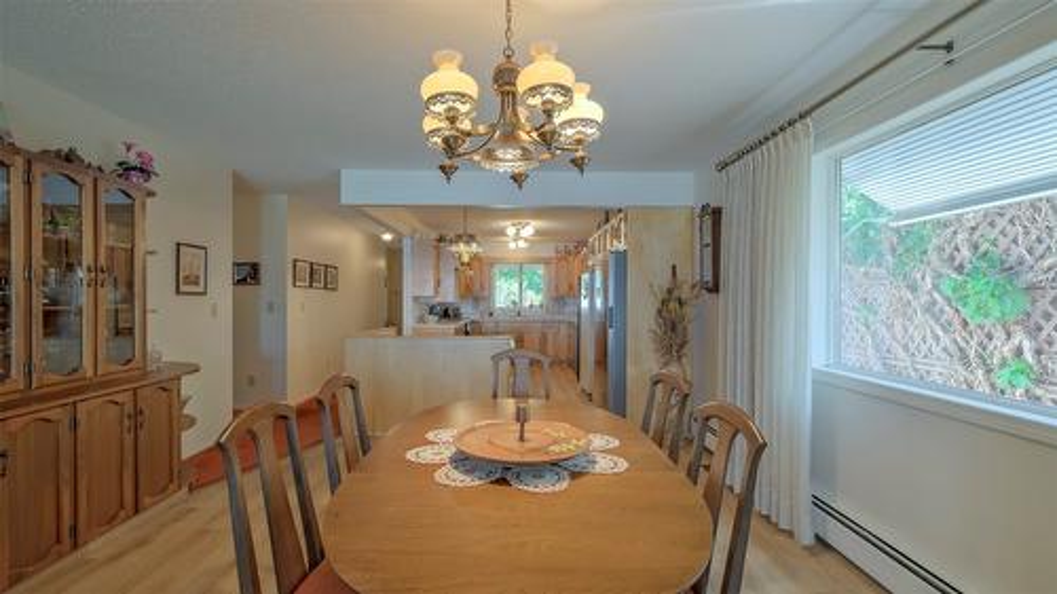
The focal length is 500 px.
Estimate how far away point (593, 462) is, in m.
1.58
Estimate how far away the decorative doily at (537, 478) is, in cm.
145.1
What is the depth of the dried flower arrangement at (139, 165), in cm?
284.0
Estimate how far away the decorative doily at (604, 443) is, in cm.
181.3
